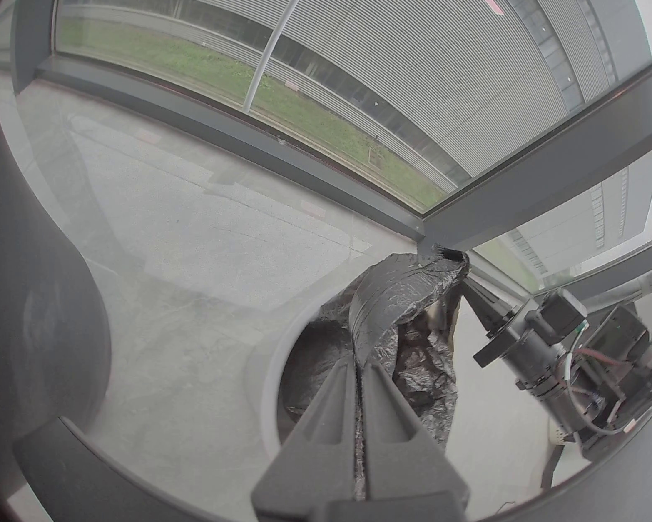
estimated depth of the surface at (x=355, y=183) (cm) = 56
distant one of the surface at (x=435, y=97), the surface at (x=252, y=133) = surface at (x=252, y=133)
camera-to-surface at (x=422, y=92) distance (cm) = 34
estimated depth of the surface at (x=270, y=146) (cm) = 46
